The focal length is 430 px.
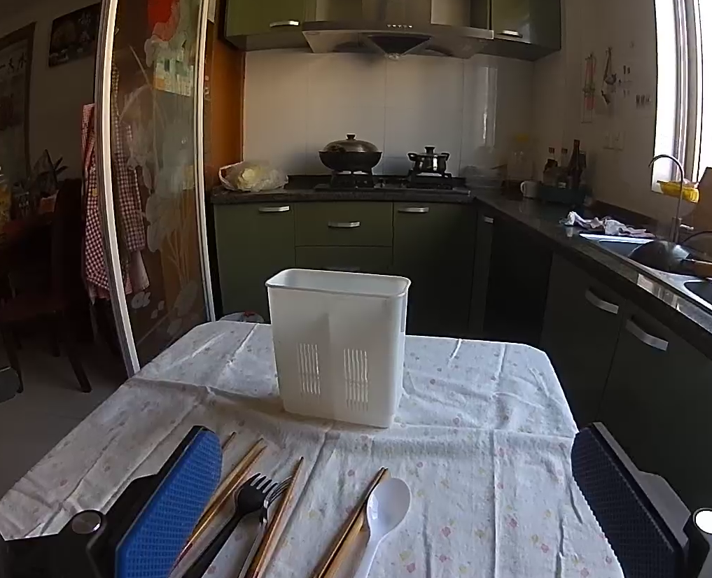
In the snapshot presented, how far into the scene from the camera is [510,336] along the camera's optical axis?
1.503 metres

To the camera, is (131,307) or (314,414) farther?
(131,307)

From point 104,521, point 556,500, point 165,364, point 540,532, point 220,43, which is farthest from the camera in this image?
point 220,43

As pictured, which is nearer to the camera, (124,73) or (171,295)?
(124,73)

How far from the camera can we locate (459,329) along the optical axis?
2209mm

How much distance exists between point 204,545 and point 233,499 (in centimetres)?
6.1

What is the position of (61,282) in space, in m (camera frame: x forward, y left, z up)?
(1.573, 1.292, 0.049)

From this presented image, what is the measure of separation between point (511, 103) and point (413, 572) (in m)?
2.599

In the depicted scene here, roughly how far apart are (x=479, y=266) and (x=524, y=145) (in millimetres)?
919

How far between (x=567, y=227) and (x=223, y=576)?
4.301ft

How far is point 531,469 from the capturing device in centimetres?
37.9

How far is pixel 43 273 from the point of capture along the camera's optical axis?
181.6 centimetres

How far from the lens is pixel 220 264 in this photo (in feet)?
6.874

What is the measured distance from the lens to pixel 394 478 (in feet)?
1.197

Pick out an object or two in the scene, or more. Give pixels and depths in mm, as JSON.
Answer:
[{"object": "white two-compartment utensil holder", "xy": [337, 346], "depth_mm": 436}, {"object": "black fork", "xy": [227, 534], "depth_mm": 308}, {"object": "cloth-covered table", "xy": [465, 552], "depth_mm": 290}, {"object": "white plastic spoon", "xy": [371, 552], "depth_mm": 292}]

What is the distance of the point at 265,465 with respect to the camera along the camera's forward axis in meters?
0.401

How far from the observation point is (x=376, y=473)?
0.390m

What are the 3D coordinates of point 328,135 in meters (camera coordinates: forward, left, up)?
(2.405, 0.168, 0.894)
